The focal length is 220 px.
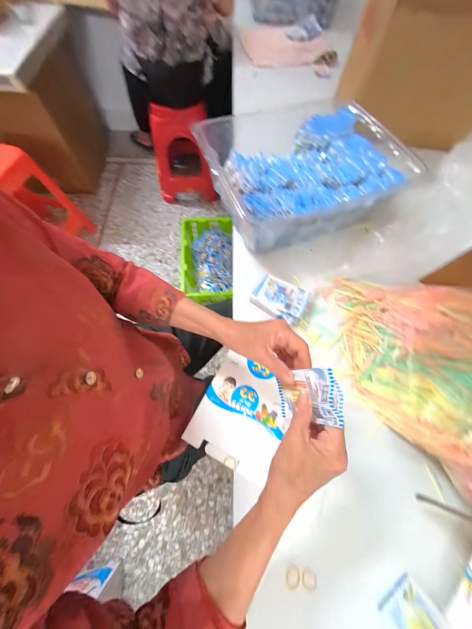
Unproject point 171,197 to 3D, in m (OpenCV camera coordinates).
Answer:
(-0.405, -0.736, 1.374)

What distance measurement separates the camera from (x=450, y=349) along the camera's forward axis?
0.392 m

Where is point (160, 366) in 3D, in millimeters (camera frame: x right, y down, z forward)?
(-120, 82, 347)

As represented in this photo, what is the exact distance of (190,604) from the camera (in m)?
0.208

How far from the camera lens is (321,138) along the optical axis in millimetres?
545

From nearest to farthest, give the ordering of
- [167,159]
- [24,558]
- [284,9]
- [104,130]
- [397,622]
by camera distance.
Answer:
1. [24,558]
2. [397,622]
3. [284,9]
4. [167,159]
5. [104,130]

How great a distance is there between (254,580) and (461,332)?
489 mm

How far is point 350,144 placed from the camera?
1.778ft

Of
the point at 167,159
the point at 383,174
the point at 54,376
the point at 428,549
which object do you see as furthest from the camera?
the point at 167,159

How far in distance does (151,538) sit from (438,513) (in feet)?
3.111

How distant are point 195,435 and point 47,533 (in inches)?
8.84

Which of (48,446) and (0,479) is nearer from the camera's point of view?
(0,479)

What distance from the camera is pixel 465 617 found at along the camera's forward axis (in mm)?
290

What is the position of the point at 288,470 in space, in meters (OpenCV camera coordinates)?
(0.055, 0.164, 0.229)

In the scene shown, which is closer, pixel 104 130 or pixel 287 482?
pixel 287 482

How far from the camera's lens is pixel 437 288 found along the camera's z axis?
0.452m

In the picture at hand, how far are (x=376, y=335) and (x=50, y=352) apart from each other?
0.514 metres

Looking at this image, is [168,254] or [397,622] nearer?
[397,622]

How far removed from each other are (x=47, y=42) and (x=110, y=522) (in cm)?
202.4

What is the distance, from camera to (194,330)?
13.54 inches

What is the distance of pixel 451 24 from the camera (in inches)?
20.78

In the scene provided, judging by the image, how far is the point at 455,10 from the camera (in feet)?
1.596

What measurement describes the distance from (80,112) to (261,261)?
1.672m
